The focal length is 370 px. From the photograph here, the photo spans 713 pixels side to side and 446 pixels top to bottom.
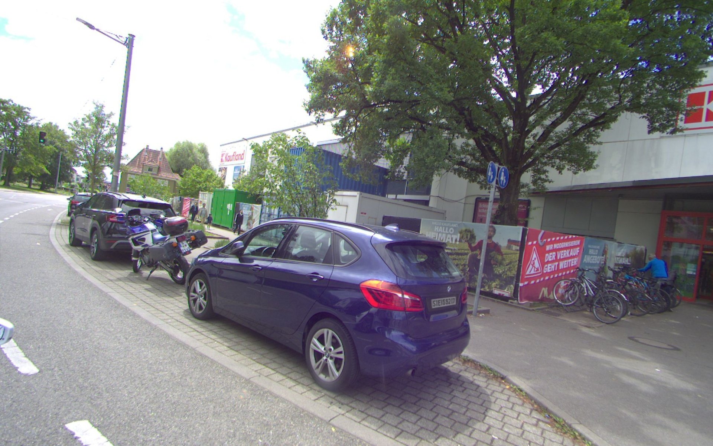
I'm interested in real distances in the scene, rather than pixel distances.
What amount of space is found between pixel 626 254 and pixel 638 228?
182 inches

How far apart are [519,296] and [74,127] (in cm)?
2080

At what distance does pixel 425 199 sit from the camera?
81.8ft

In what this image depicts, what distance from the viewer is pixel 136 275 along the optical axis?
7690mm

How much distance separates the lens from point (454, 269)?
4.13m

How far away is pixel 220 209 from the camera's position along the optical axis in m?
29.1

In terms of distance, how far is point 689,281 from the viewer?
15.1m

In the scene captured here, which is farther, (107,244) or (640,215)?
(640,215)

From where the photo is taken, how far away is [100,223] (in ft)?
27.9

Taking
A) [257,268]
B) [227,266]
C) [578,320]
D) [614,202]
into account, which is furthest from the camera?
[614,202]

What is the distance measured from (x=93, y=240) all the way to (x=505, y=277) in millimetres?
10638

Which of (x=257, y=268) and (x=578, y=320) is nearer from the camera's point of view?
(x=257, y=268)

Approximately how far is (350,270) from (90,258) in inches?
338

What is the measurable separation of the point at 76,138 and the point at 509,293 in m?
21.3

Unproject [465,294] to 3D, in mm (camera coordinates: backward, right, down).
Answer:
(-4040, 1187, 656)

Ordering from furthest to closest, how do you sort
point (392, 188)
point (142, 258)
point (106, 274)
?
point (392, 188) → point (142, 258) → point (106, 274)

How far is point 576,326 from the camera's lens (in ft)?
26.3

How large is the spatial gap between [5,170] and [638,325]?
333 ft

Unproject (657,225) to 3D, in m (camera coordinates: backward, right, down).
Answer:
(-17.58, 14.36, -0.34)

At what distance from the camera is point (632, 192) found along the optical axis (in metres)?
17.0

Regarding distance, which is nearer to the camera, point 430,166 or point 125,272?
point 125,272

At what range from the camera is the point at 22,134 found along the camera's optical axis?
255 ft

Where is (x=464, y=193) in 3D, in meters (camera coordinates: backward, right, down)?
(-25.86, 7.50, -2.70)
